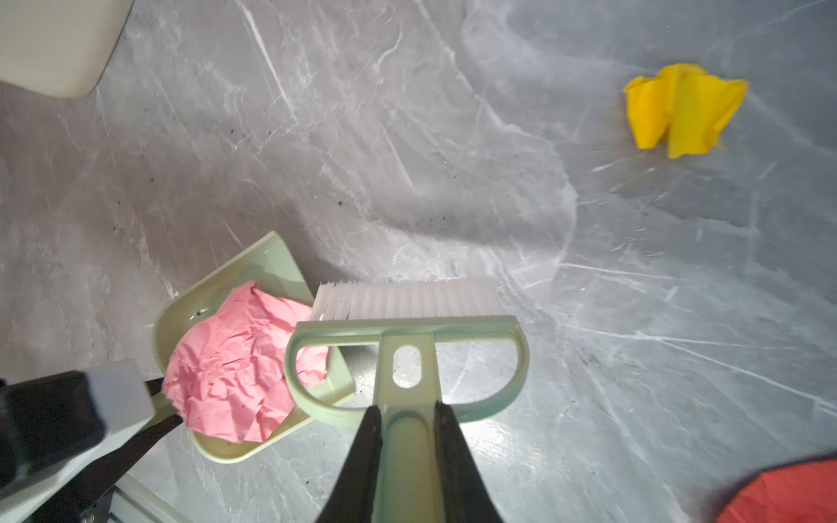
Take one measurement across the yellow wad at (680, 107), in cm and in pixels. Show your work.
Actual size ~ 5.3 cm
Edge pixels: (667, 149), (694, 64)
Size in the image = sqrt((694 - 667)**2 + (149 - 64)**2) = 89 px
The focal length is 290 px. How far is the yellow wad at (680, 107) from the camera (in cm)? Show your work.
Distance from the camera = focal length * actual size / size in the image = 290 * 5.3 / 89 = 17.3 cm
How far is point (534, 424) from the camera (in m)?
0.20
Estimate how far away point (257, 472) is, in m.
0.27
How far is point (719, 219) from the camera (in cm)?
17.7
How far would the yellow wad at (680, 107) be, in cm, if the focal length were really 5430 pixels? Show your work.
Distance from the camera = focal length * actual size / size in the image = 5430 * 5.3 / 89 = 323.4 cm
